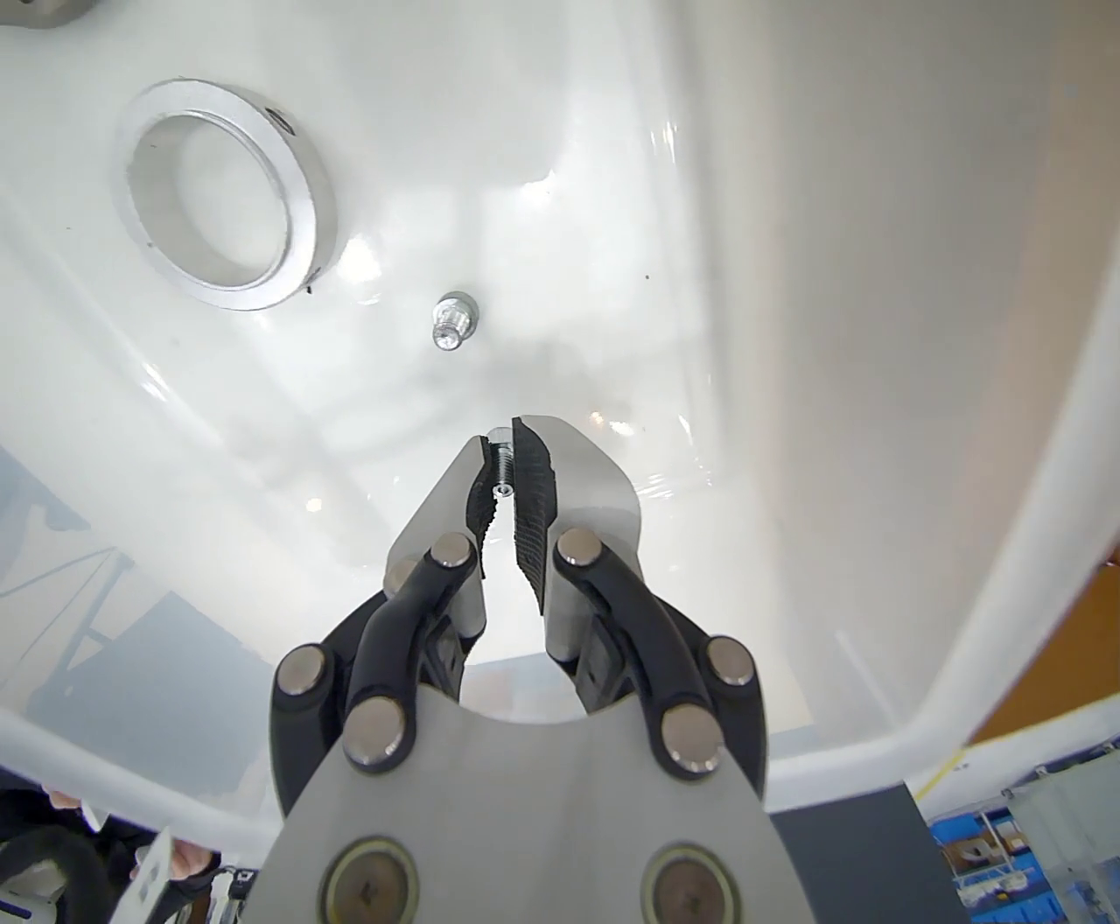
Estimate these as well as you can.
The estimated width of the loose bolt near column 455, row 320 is 1.3 centimetres.
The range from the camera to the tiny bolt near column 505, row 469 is 12.4 centimetres.
